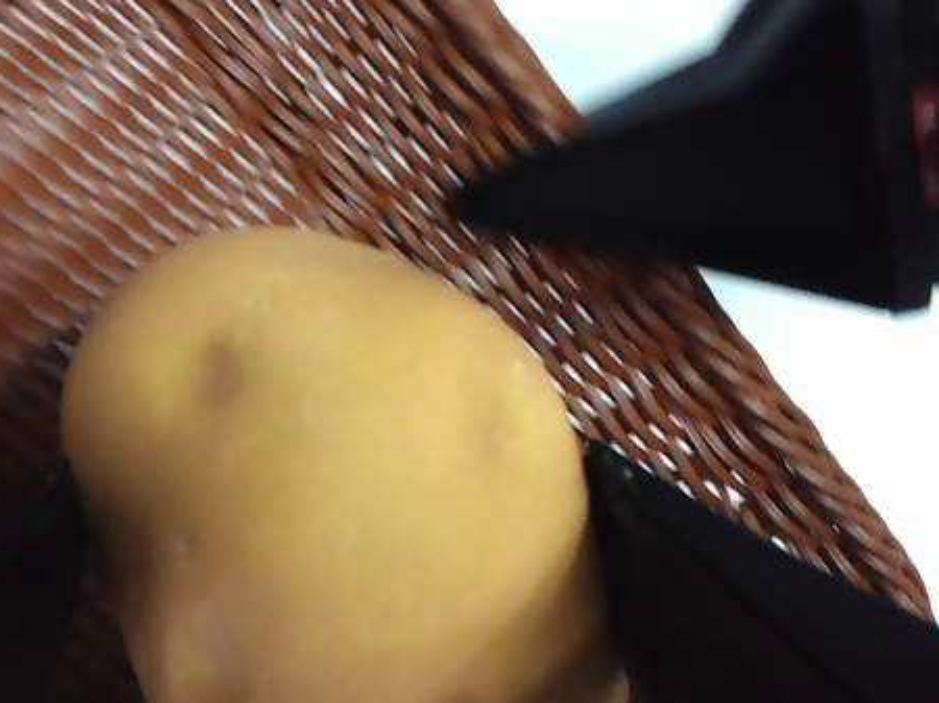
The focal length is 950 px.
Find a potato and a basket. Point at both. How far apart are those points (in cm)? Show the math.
Potato: pixel (326, 455), depth ≈ 9.8 cm
Basket: pixel (1, 38), depth ≈ 21.8 cm
Offset across the image ≈ 10.6 cm
Depth offset = 21.8 - 9.8 = 12.0 cm
Distance = sqrt(offset across the image^2 + depth offset^2) = sqrt(10.6^2 + 12.0^2) = 16.0 cm
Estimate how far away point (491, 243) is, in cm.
21.5
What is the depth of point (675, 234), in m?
0.184
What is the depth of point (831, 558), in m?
0.206
